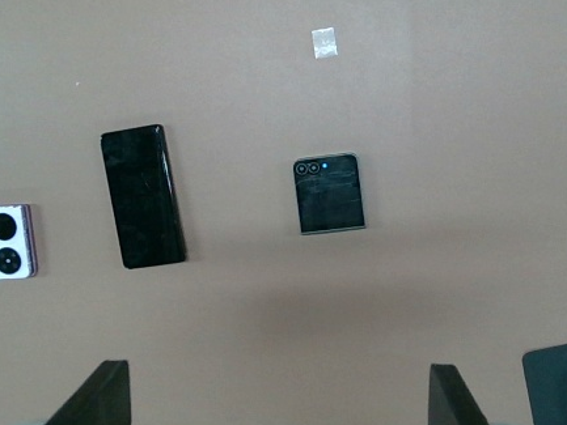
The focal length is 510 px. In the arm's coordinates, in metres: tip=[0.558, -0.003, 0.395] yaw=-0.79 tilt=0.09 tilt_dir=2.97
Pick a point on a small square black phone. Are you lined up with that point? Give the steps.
Small square black phone: pixel (328, 185)
Where the gripper would land: (329, 190)
Error right in the picture ≈ -0.001 m
Error up in the picture ≈ 0.006 m
Picture right, in the arm's axes = (cos(yaw), sin(yaw)) = (cos(-0.79), sin(-0.79)) = (0.704, -0.710)
Picture up, in the arm's axes = (-sin(yaw), cos(yaw)) = (0.710, 0.704)
Move = error right × picture right + error up × picture up = -0.001 × (0.704, -0.710) + 0.006 × (0.710, 0.704) = (0.004, 0.005) m
Goal = tip + move = (0.558, -0.003) + (0.004, 0.005) = (0.562, 0.002) m
Distance to move = √(0.004² + 0.005²) = 0.006 m
Lined up (within 0.02 m)? 0.006 < 0.02, so yes
